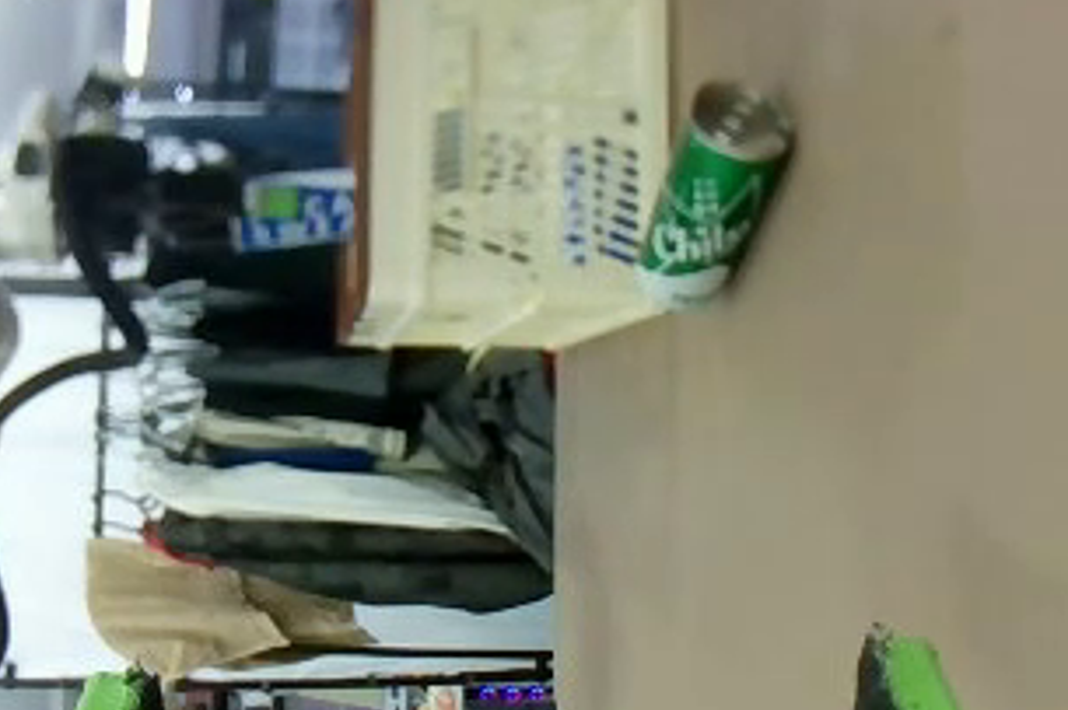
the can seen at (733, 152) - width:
2 in
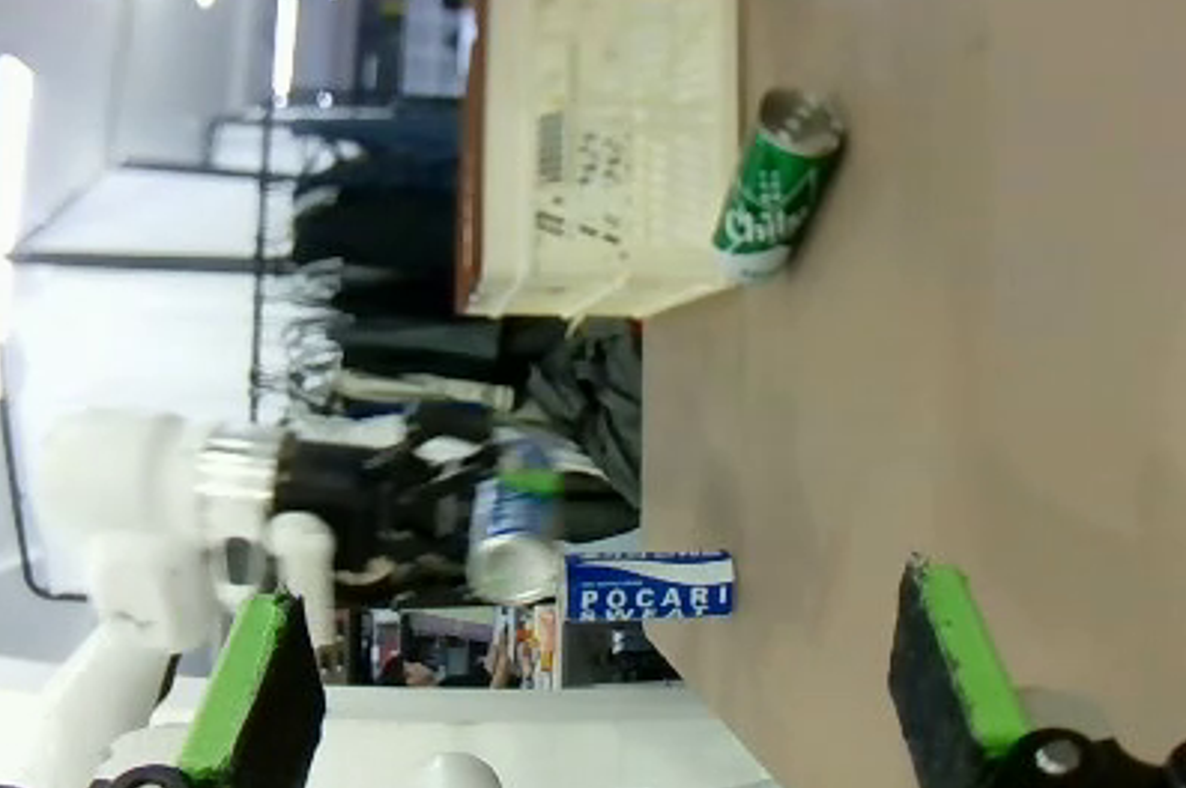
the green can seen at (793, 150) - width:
2 in
